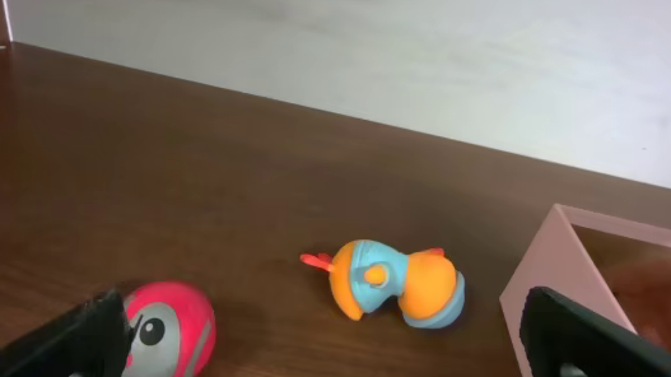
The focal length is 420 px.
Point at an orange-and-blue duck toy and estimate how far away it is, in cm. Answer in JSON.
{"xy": [374, 273], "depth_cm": 28.2}
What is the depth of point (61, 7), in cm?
60.2
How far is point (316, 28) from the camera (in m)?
0.570
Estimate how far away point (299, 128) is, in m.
0.564
